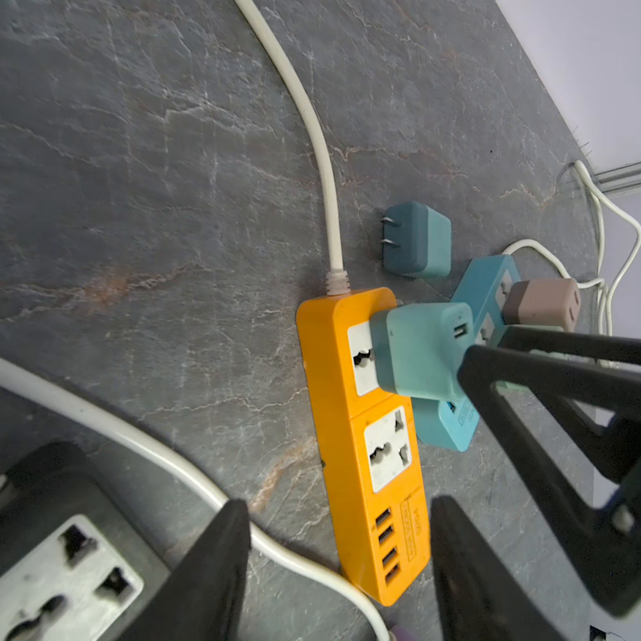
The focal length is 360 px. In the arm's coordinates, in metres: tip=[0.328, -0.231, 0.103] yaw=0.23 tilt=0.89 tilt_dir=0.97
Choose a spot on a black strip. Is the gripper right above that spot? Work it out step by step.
Black strip: pixel (36, 577)
Spot straight below the gripper: (194, 452)
Offset right in the picture ≈ -0.055 m
Offset up in the picture ≈ -0.016 m
Picture right, in the arm's axes = (cos(yaw), sin(yaw)) = (cos(0.23), sin(0.23)) = (0.974, 0.228)
Picture up, in the arm's axes = (-sin(yaw), cos(yaw)) = (-0.228, 0.974)
Move = offset right × picture right + offset up × picture up = -0.055 × (0.974, 0.228) + (-0.016) × (-0.228, 0.974) = (-0.050, -0.028) m
Target = tip + move = (0.328, -0.231) + (-0.050, -0.028) = (0.278, -0.259) m
Length of the move = √((-0.050)² + (-0.028)²) = 0.057 m
Lined up (within 0.02 m)? 0.057 ≥ 0.02, so no
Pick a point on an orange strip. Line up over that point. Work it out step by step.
Orange strip: pixel (327, 389)
Spot straight below the gripper: (194, 452)
Offset right in the picture ≈ 0.060 m
Offset up in the picture ≈ 0.023 m
Picture right, in the arm's axes = (cos(yaw), sin(yaw)) = (cos(0.23), sin(0.23)) = (0.974, 0.228)
Picture up, in the arm's axes = (-sin(yaw), cos(yaw)) = (-0.228, 0.974)
Move = offset right × picture right + offset up × picture up = 0.060 × (0.974, 0.228) + 0.023 × (-0.228, 0.974) = (0.053, 0.036) m
Target = tip + move = (0.328, -0.231) + (0.053, 0.036) = (0.381, -0.195) m
Length of the move = √(0.053² + 0.036²) = 0.064 m
Lined up to begin with (within 0.02 m)? 0.064 ≥ 0.02, so no
